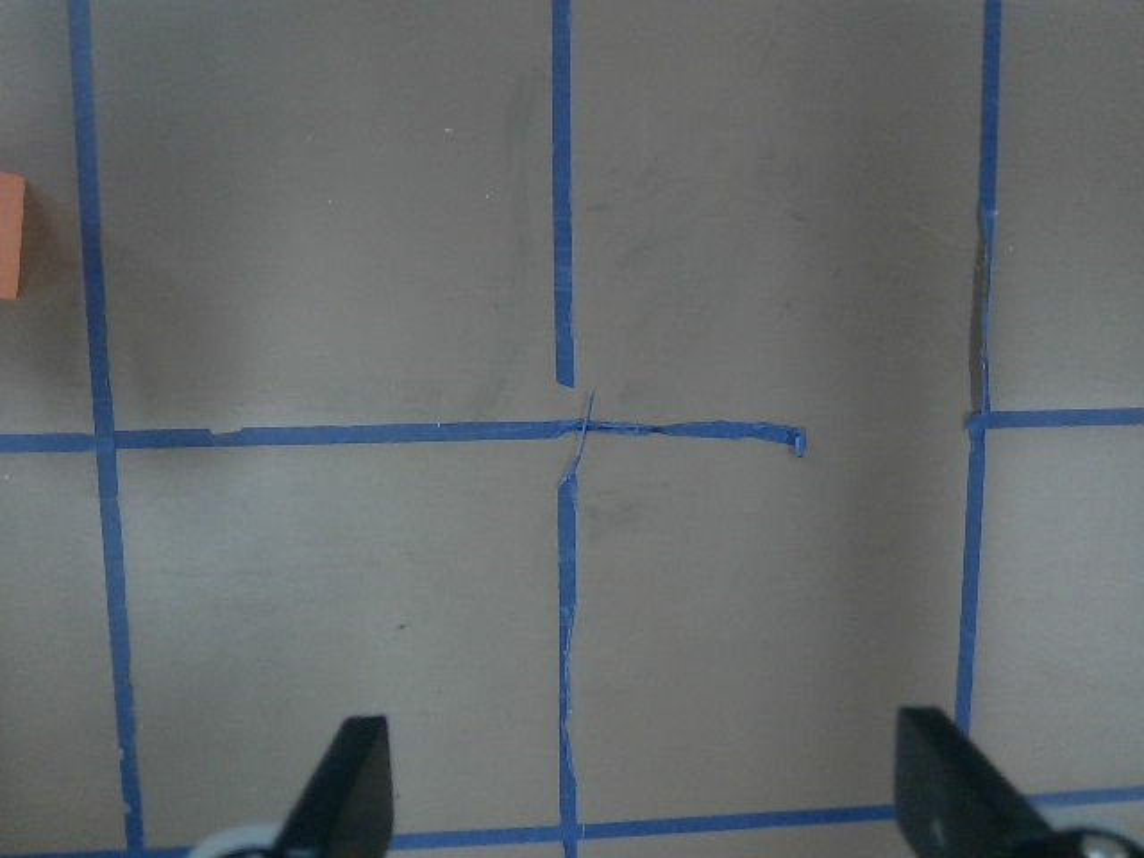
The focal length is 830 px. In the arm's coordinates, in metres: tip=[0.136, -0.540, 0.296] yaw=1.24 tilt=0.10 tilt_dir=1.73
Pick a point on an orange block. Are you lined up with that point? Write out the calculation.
Orange block: at (9, 183)
Going straight down, the gripper lands at: (553, 506)
Error right in the picture ≈ -0.269 m
Error up in the picture ≈ 0.173 m
Picture right, in the arm's axes = (cos(yaw), sin(yaw)) = (cos(1.24), sin(1.24)) = (0.325, 0.946)
Picture up, in the arm's axes = (-sin(yaw), cos(yaw)) = (-0.946, 0.325)
Move = error right × picture right + error up × picture up = -0.269 × (0.325, 0.946) + 0.173 × (-0.946, 0.325) = (-0.251, -0.198) m
New position = tip + move = (0.136, -0.540) + (-0.251, -0.198) = (-0.115, -0.738) m
Distance to move = √((-0.251)² + (-0.198)²) = 0.320 m
Lined up (within 0.02 m)? 0.320 ≥ 0.02, so no
